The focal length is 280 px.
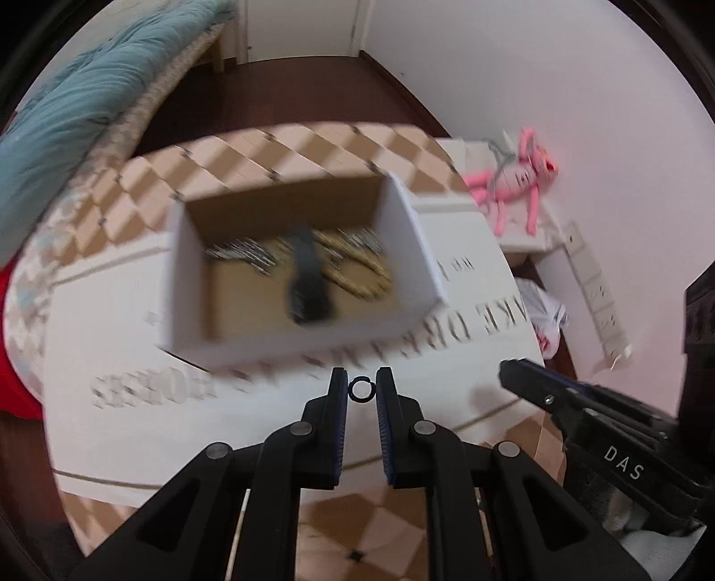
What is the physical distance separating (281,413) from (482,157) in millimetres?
914

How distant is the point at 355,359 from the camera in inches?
8.56

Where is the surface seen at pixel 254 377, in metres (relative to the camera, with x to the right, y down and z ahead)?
(-0.082, 0.058, 0.198)

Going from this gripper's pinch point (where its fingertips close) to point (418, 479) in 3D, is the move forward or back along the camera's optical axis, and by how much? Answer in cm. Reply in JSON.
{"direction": "back", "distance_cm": 7.0}

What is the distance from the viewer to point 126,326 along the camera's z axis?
7.46 inches

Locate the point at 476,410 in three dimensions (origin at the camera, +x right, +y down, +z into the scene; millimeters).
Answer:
(104, 95, 215)

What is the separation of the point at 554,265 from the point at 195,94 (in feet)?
6.59

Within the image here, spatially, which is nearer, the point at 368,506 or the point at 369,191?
the point at 368,506

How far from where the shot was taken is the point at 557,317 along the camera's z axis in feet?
1.96

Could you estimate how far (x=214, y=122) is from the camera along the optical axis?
3.152ft

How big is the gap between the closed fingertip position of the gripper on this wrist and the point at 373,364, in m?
0.09

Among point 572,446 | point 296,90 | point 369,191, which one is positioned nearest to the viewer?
point 572,446

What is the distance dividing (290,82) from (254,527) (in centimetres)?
182.9

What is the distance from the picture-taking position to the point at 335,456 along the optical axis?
0.213ft

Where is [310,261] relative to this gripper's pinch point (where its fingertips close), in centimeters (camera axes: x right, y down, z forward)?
(-3.3, -6.4, 5.5)

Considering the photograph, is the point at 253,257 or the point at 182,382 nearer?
the point at 182,382

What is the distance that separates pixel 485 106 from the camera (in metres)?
0.74

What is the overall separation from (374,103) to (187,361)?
153.5 cm

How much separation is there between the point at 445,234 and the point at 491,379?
16.0 centimetres

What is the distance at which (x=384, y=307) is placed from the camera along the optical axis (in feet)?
0.78

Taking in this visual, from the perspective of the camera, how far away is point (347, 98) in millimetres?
1174

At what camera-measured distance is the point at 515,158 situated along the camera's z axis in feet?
2.09

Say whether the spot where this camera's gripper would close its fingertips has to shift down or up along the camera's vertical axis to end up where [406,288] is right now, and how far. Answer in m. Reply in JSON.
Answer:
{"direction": "up", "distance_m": 0.047}

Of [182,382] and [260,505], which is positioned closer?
[260,505]

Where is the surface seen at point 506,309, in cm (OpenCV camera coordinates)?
(15.6, 0.6, 26.2)

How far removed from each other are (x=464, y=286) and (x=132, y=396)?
1.097 ft

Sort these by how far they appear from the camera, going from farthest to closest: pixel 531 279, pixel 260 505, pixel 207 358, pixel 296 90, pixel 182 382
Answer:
pixel 296 90 > pixel 531 279 > pixel 182 382 > pixel 207 358 > pixel 260 505
